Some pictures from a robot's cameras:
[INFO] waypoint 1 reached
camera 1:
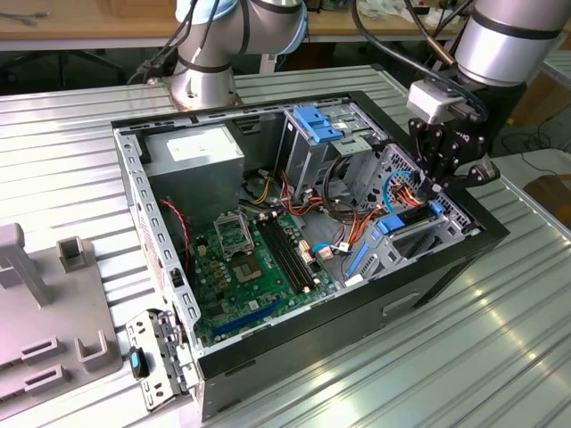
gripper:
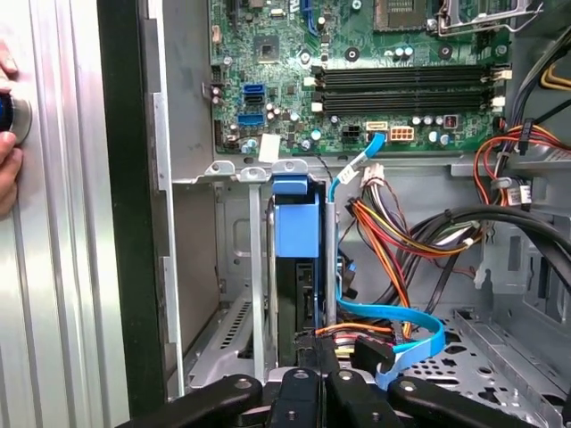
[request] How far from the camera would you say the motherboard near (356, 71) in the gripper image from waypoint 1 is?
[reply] 29.2 cm.
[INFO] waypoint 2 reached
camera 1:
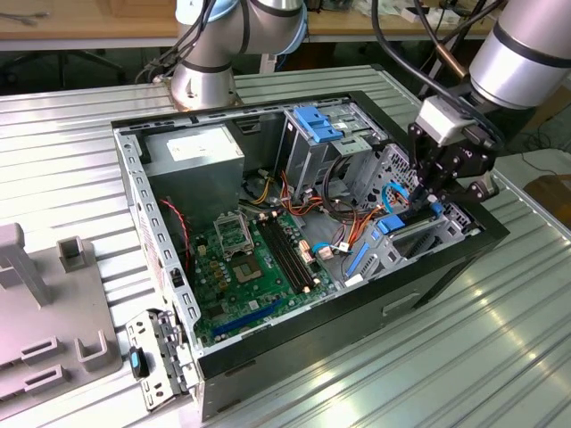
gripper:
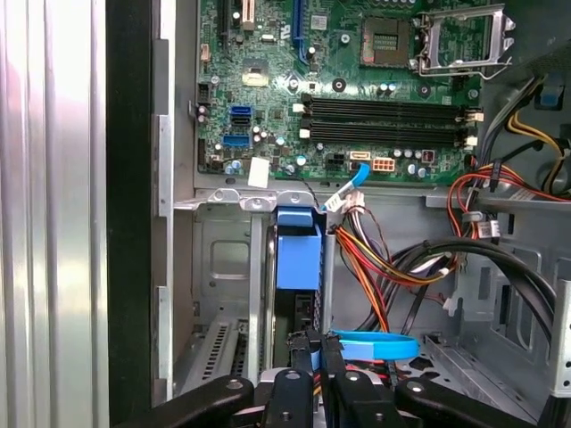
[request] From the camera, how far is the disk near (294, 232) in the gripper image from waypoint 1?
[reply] 17.5 cm.
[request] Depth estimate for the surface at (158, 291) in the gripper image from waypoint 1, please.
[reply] 16.9 cm.
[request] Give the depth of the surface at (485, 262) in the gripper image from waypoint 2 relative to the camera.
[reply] 27.9 cm.
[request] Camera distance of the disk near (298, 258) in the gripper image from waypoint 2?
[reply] 17.3 cm.
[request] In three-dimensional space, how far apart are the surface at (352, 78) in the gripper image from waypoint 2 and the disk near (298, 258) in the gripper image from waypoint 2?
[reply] 20.0 cm.
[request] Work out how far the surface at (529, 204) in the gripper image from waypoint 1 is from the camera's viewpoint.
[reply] 25.4 cm.
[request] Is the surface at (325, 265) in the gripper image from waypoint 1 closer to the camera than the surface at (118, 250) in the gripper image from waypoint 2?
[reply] No.
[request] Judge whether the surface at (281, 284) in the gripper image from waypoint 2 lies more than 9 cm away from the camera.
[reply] Yes.
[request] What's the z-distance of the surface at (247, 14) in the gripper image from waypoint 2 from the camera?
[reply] 28.9 cm.
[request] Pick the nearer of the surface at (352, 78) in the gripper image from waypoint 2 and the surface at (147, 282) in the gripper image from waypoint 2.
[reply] The surface at (147, 282) in the gripper image from waypoint 2.
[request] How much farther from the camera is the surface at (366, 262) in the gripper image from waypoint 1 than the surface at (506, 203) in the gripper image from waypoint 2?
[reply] 6.7 cm.
